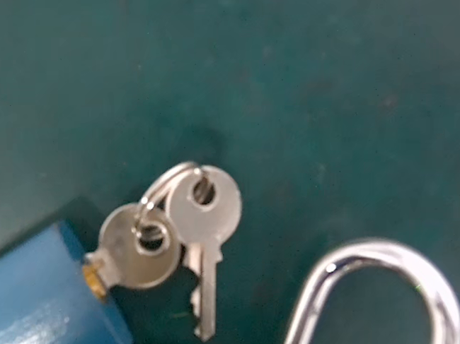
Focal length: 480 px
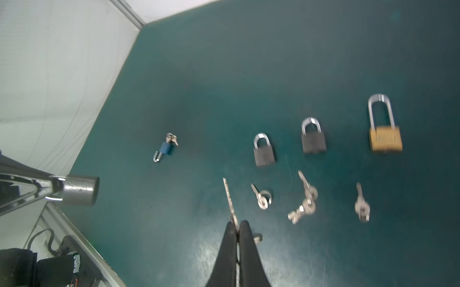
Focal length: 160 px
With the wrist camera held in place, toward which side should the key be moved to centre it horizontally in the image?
left
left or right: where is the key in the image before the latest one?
left
